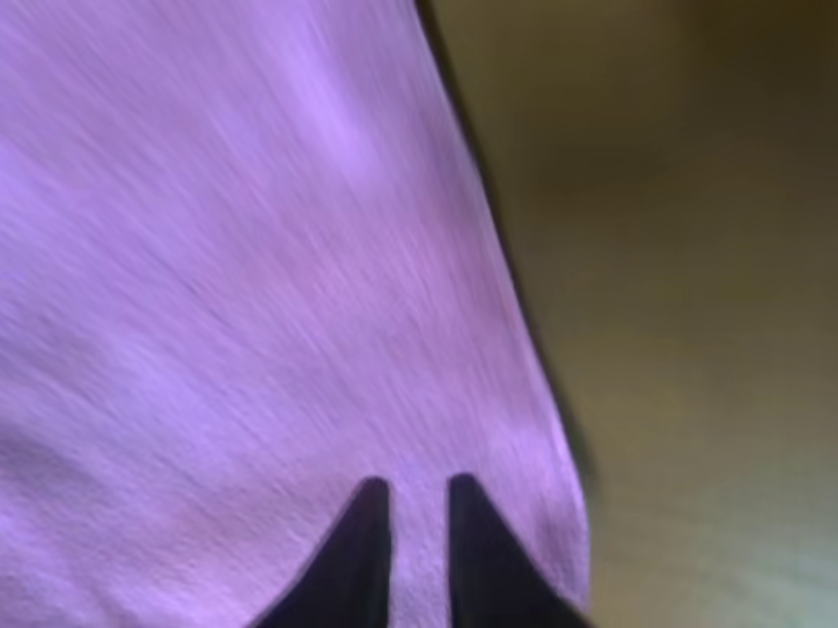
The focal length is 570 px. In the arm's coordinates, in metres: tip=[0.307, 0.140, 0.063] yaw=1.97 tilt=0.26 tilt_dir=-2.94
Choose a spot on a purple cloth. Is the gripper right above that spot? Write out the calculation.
Purple cloth: at (191, 320)
Where the gripper would land: (399, 383)
Offset right in the image ~ -0.061 m
Offset up in the image ~ 0.019 m
Image right, in the arm's axes = (cos(yaw), sin(yaw)) = (cos(1.97), sin(1.97)) = (-0.389, 0.921)
Image up, in the arm's axes = (-sin(yaw), cos(yaw)) = (-0.921, -0.389)
Move = offset right * image right + offset up * image up = -0.061 * (-0.389, 0.921) + 0.019 * (-0.921, -0.389) = (0.006, -0.064) m
Target = tip + move = (0.307, 0.140) + (0.006, -0.064) = (0.313, 0.076) m
Distance to move = sqrt(0.006**2 + (-0.064)**2) = 0.064 m
Lined up (within 0.02 m)? 0.064 >= 0.02, so no
